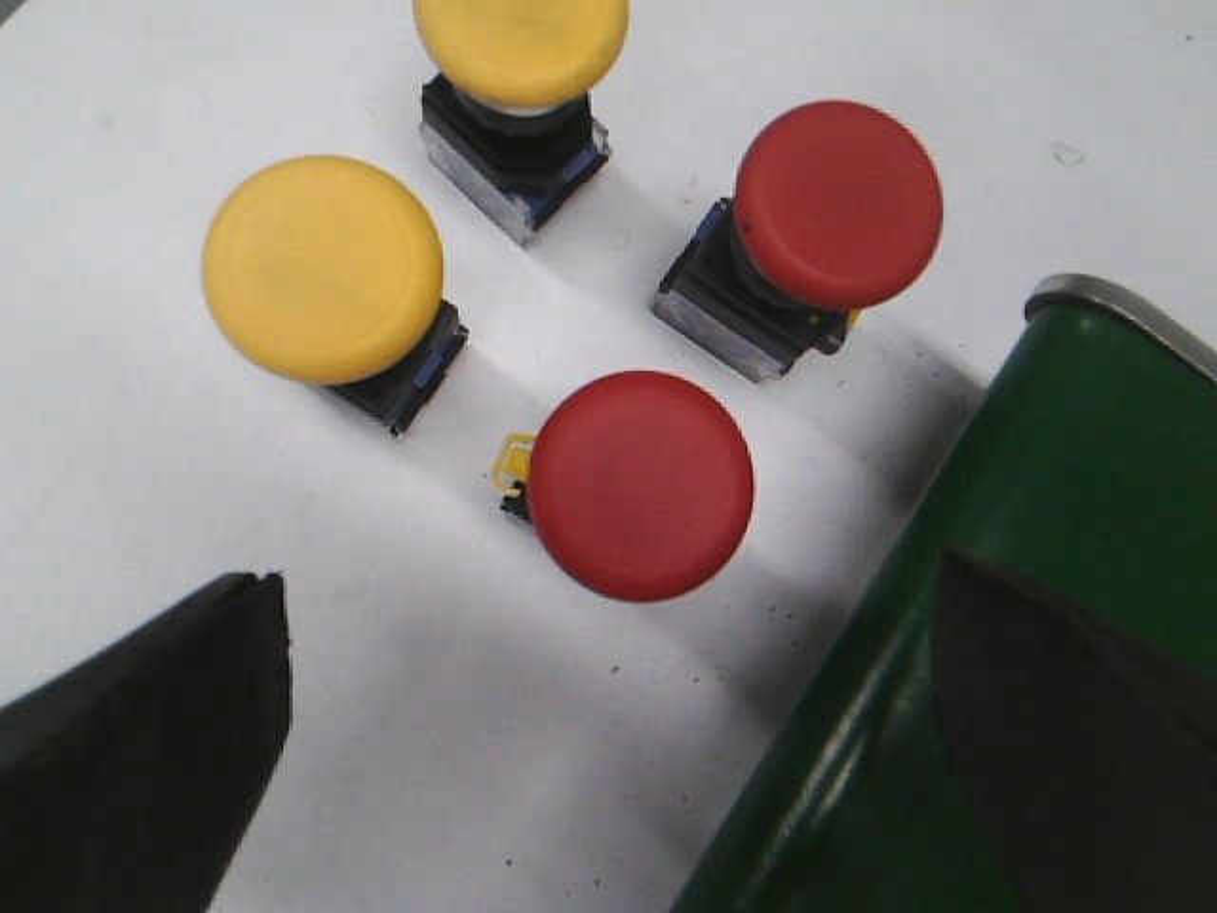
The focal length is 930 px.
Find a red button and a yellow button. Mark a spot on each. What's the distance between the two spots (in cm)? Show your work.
Red button: at (639, 480), depth ≈ 15.4 cm
Yellow button: at (324, 261), depth ≈ 15.3 cm
Gap in the image plane ≈ 6.3 cm
Depth gap = 15.4 - 15.3 = 0.1 cm
Total distance = sqrt(gap in the image plane^2 + depth gap^2) = sqrt(6.3^2 + 0.1^2) = 6.3 cm
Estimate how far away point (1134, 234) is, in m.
0.258
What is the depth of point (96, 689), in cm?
7.1
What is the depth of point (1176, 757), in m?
0.068
